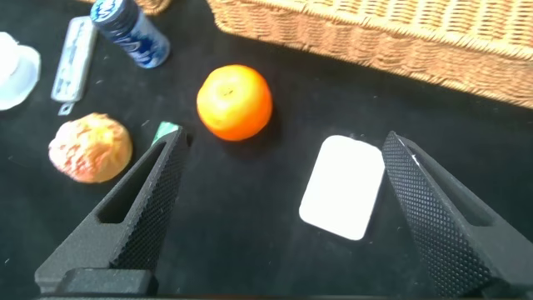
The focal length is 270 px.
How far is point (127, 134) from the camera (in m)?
0.32
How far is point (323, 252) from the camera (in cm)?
24.4
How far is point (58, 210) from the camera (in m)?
0.32
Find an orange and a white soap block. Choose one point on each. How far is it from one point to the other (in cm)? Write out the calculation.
Orange: at (234, 100), depth ≈ 25.0 cm
White soap block: at (346, 175), depth ≈ 25.0 cm
Difference in the image plane ≈ 12.5 cm
Depth difference = 25.0 − 25.0 = 0.0 cm
Total distance = √(difference in the image plane² + depth difference²) = √(12.5² + 0.0²) = 12.5 cm
